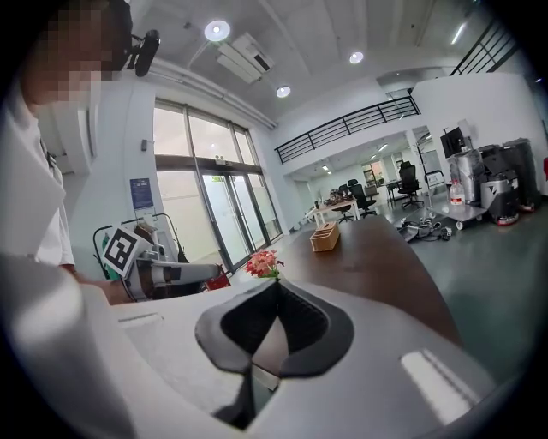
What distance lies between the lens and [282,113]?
4.773 metres

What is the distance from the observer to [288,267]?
67.7cm

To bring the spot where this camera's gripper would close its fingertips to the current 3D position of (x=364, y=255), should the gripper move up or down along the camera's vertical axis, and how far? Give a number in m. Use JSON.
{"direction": "down", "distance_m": 0.127}

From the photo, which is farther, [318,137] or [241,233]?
[318,137]

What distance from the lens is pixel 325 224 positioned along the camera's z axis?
0.925m

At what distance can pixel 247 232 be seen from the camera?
3243 millimetres

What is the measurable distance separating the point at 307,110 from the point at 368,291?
6.115m

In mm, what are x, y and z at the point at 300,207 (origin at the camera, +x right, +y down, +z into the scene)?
(1063, -391, 5876)

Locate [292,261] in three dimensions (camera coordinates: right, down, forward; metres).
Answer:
(0.092, 0.264, 0.743)

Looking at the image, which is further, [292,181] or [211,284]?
[292,181]

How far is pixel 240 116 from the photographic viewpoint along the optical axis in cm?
362.6

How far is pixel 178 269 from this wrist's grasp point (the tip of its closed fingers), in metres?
0.141

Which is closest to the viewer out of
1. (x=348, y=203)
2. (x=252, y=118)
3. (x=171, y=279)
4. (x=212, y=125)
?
(x=171, y=279)

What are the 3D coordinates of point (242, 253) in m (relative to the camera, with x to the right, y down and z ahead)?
(-0.823, 0.891, 3.024)

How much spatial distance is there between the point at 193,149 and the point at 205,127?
1.051m

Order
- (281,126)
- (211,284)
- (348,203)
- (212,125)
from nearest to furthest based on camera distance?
(211,284) < (348,203) < (212,125) < (281,126)

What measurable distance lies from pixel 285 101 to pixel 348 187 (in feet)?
13.594

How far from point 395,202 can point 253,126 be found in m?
5.842

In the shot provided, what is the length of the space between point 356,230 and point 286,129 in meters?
5.563

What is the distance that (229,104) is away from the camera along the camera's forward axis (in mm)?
3105

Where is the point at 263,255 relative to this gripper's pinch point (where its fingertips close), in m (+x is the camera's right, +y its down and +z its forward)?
(-0.046, 0.101, 0.388)

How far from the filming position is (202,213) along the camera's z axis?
2375 mm

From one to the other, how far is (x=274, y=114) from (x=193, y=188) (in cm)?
472.3

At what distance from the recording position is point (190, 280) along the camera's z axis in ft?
0.516

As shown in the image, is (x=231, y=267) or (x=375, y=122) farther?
(x=375, y=122)

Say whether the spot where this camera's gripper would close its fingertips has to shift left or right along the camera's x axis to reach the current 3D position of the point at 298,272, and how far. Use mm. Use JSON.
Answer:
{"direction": "right", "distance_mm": 111}

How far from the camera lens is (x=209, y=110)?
2846mm
